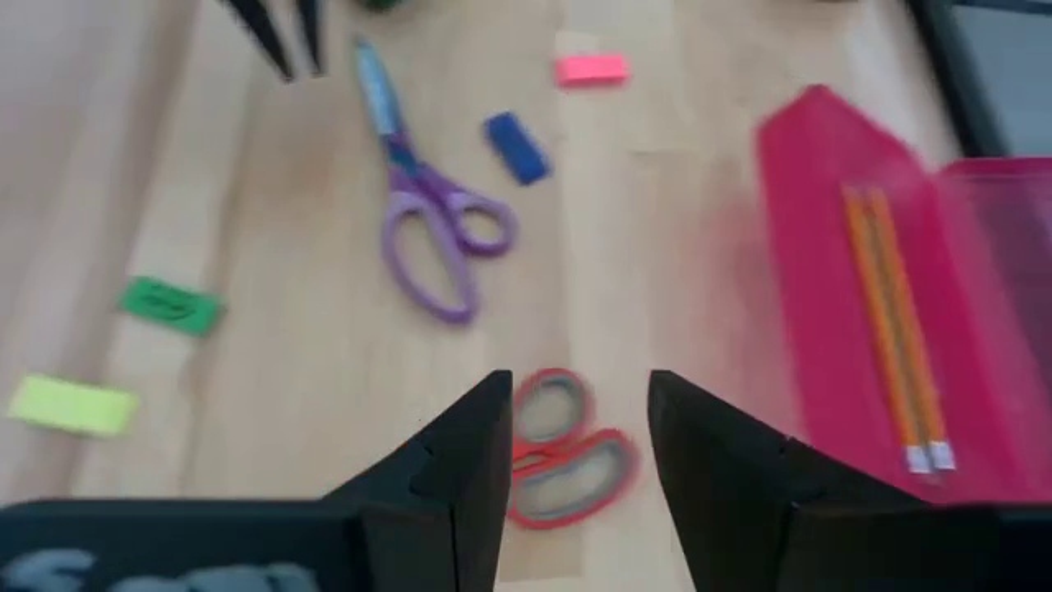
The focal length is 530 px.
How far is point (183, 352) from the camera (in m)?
0.265
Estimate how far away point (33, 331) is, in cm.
26.0
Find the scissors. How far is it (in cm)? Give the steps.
Pixel: (571, 467)
Edges: (571, 523), (577, 377)
Span in pixels = √((577 - 571)² + (523 - 377)²) = 146 px
Physical span ≈ 7.2 cm
Distance from the camera = focal length × physical span / span in pixels = 530 × 7.2 / 146 = 26.1 cm
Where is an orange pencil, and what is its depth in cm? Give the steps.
Pixel: (863, 237)
Edges: (853, 189), (919, 473)
Span in pixels = √((919 - 853)² + (473 - 189)²) = 292 px
Physical span ≈ 17.8 cm
Distance from the camera = focal length × physical span / span in pixels = 530 × 17.8 / 292 = 32.3 cm
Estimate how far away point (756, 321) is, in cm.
31.6
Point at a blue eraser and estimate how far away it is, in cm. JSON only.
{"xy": [510, 138], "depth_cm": 33.1}
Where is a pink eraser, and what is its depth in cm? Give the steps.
Pixel: (582, 71)
Edges: (556, 72), (626, 69)
Span in pixels = √((626 - 556)² + (72 - 69)²) = 70 px
Physical span ≈ 5.0 cm
Distance from the camera = focal length × physical span / span in pixels = 530 × 5.0 / 70 = 37.9 cm
